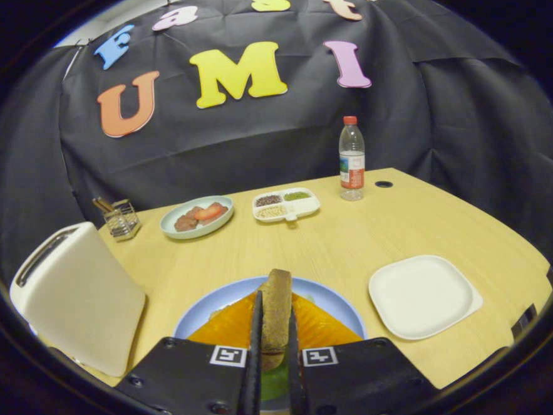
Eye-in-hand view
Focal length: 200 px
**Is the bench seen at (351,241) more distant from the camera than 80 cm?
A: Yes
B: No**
B

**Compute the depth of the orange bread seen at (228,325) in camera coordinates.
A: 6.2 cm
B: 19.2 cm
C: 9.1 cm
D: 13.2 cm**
C

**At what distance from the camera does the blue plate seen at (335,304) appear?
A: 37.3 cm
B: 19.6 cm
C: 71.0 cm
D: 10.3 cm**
B

